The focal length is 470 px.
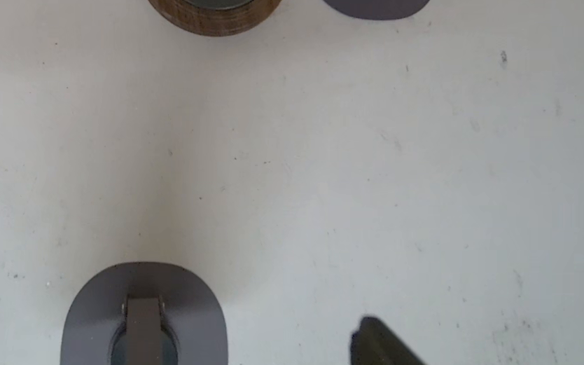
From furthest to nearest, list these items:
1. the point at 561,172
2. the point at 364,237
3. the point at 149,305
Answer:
1. the point at 561,172
2. the point at 364,237
3. the point at 149,305

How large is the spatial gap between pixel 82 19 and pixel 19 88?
0.051 metres

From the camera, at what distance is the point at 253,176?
264 millimetres

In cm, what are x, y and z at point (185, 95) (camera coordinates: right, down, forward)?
(-5.8, -4.4, 25.3)

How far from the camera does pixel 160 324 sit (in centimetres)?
22.9

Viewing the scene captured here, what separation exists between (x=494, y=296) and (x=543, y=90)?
0.115 m

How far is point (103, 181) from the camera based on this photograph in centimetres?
23.7

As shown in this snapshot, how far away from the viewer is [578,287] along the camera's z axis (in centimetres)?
31.9

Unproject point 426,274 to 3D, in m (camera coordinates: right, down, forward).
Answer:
(0.065, 0.041, 0.293)

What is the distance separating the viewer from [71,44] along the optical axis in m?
0.233

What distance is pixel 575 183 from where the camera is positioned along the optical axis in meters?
0.323

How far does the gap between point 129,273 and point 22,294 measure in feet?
0.179

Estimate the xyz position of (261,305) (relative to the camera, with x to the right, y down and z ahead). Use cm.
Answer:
(-1.9, 5.7, 26.3)

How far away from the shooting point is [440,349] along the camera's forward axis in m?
0.292

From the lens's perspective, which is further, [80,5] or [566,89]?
[566,89]

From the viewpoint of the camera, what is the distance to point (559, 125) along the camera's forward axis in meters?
0.323

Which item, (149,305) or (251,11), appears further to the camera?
(251,11)

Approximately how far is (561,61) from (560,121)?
35 millimetres

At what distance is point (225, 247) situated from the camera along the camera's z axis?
0.845ft

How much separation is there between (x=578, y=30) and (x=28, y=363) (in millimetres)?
358

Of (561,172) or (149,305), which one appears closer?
(149,305)

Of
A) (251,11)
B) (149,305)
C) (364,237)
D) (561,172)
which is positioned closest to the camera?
(149,305)

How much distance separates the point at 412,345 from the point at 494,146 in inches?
4.40
